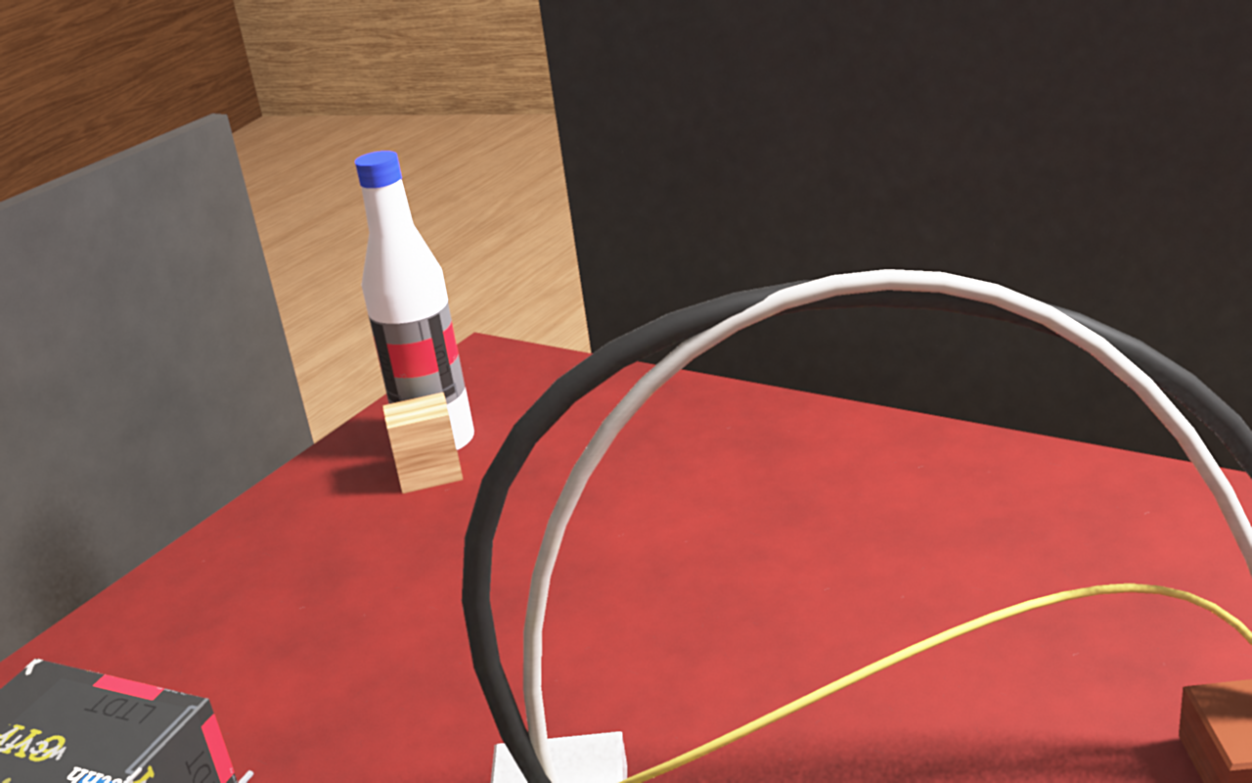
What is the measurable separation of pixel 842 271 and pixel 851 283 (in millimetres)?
649

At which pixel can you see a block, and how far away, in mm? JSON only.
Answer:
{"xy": [423, 442], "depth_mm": 999}

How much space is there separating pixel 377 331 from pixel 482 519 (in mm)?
436

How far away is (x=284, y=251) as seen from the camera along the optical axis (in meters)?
3.631

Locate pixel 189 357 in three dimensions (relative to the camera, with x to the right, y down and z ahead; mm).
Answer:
(-422, -33, 1322)

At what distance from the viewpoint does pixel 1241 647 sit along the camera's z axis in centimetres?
76.0

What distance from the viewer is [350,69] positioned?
4627 mm

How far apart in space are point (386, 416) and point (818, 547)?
33.1 cm

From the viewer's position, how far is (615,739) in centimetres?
71.7

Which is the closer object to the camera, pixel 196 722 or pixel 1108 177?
pixel 196 722

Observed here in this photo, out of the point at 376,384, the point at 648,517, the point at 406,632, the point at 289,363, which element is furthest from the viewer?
the point at 376,384

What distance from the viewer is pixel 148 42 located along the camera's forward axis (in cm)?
428.8

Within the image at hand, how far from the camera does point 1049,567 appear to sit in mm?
844

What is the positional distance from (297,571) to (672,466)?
0.275 m

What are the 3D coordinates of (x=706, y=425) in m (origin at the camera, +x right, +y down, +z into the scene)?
(0.062, 0.026, 1.048)

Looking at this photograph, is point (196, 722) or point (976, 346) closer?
point (196, 722)

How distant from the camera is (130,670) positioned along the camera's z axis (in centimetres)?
86.4

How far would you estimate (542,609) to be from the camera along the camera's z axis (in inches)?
24.93
